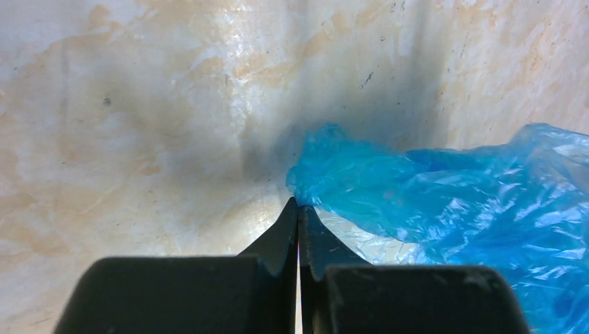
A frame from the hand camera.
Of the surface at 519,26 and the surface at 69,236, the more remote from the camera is the surface at 519,26.
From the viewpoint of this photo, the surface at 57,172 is 10 centimeters away.
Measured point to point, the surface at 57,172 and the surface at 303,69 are 10 centimeters apart.
